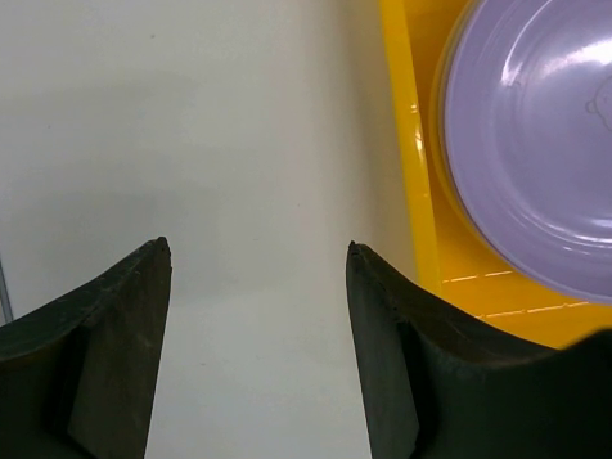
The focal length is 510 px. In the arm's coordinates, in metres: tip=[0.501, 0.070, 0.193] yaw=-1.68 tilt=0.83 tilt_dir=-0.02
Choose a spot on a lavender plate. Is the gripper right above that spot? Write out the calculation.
Lavender plate: pixel (588, 126)
Where the gripper would land: (299, 206)
Error right in the image ≈ 0.150 m
Error up in the image ≈ 0.045 m
Image right, in the arm's axes = (cos(yaw), sin(yaw)) = (cos(-1.68), sin(-1.68)) = (-0.109, -0.994)
Image up, in the arm's axes = (-sin(yaw), cos(yaw)) = (0.994, -0.109)
Move = error right * image right + error up * image up = 0.150 * (-0.109, -0.994) + 0.045 * (0.994, -0.109) = (0.028, -0.154) m
Target = tip + move = (0.501, 0.070) + (0.028, -0.154) = (0.529, -0.084) m
Length of the move = sqrt(0.028^2 + (-0.154)^2) = 0.157 m
Lined up (within 0.02 m)? 0.157 >= 0.02, so no
